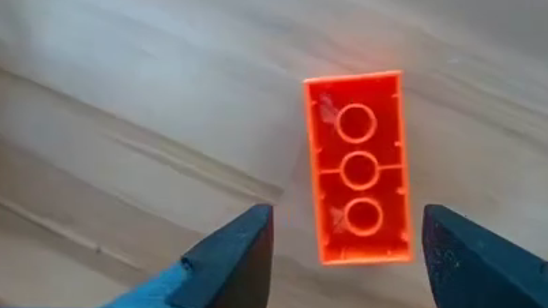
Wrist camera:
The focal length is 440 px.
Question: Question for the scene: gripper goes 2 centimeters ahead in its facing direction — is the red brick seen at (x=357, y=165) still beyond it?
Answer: Yes.

